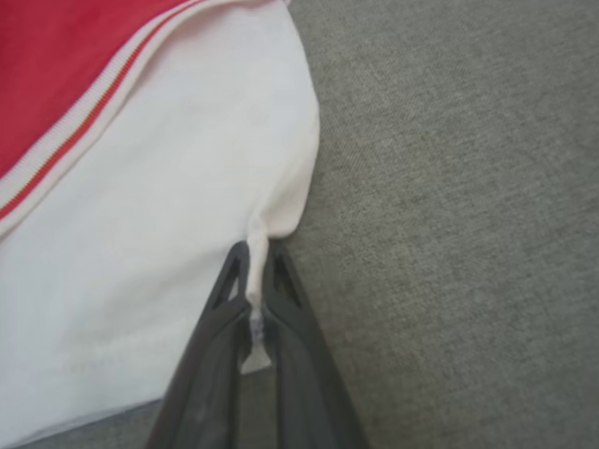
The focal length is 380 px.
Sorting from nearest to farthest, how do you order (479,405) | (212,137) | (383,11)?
(479,405) < (212,137) < (383,11)

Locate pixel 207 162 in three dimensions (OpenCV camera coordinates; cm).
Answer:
(-2.6, -1.8, 10.6)

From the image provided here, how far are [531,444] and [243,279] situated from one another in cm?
7.0

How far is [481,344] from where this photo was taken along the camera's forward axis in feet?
0.289

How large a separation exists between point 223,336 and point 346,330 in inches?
1.26

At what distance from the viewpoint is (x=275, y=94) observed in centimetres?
11.0

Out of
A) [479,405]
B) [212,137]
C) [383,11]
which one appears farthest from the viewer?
[383,11]

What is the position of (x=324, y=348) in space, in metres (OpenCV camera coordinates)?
(0.005, 0.023, 0.070)

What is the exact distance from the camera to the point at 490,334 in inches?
3.48

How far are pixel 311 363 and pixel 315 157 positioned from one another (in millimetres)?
58

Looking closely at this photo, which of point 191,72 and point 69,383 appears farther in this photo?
point 191,72

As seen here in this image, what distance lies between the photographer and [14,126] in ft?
0.372

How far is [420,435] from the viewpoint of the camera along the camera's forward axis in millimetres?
83

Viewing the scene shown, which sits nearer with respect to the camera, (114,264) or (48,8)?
(114,264)

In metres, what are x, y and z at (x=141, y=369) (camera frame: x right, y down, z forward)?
(-0.038, 0.035, 0.089)

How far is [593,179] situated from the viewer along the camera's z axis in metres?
0.097

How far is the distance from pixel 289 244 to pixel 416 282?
0.032 metres

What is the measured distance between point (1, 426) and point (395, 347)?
9.7 cm

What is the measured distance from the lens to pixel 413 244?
9.7cm

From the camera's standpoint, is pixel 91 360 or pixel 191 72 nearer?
pixel 91 360

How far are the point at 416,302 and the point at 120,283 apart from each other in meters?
0.073

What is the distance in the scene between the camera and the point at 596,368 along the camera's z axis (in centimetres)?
8.5

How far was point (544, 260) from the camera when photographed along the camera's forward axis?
0.304 feet
